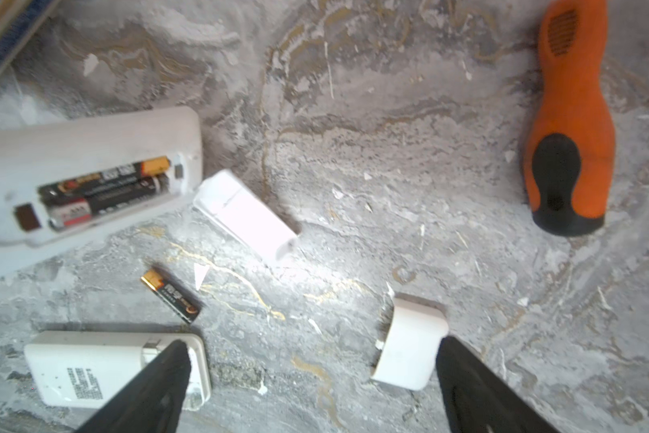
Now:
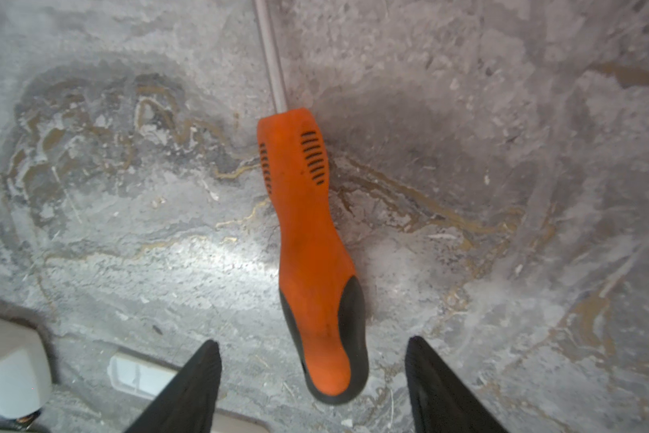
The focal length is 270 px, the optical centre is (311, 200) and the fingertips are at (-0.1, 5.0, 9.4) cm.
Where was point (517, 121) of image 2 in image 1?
out of view
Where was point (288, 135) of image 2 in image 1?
[600, 1]
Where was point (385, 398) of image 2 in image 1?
[565, 273]
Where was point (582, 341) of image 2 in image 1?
out of view
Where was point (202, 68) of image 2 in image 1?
out of view
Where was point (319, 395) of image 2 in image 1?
[574, 220]
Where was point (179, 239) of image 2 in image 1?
[423, 115]
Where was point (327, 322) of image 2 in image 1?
[609, 149]
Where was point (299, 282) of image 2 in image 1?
[588, 117]
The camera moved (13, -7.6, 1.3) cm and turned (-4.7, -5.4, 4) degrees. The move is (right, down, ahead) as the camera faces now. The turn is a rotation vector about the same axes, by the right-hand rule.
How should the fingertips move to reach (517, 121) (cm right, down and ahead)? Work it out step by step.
In image 1: out of view, so can't triangulate
Estimated depth: about 8.8 cm
Right of the camera: about 6.8 cm
Down from the camera: about -2.4 cm
Offset = (right, down, depth) - fingertips = (6.8, -2.4, 8.8) - (-0.1, 5.0, 9.4) = (6.9, -7.4, -0.6) cm
Between the fingers? no
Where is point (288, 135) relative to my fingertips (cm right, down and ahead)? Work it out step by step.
In image 1: (600, 1)
Lens distortion: small
With the camera's turn undone = (600, 1) rotated by (4.7, 5.4, -4) degrees = (668, -89)
Parallax in x = 668 - 288 = 380 px
Pixels from centre = 668 - 311 = 357 px
Depth = (focal length * move right - pixels from centre * move ahead) / parallax = (270 * 13 - 357 * 1.3) / 380 = (3510 - 464.1) / 380 = 3045.9 / 380 = 8.0 cm
Right of the camera = (x - centre x) * depth / focal length = (288 - 311) * 8.0 / 270 = -0.7 cm
Down from the camera = (y - centre y) * depth / focal length = (135 - 200) * 8.0 / 270 = -1.9 cm
Offset = (right, down, depth) - fingertips = (-0.7, -1.9, 8.0) - (-0.1, 5.0, 9.4) = (-0.6, -6.9, -1.4) cm
Between the fingers? no
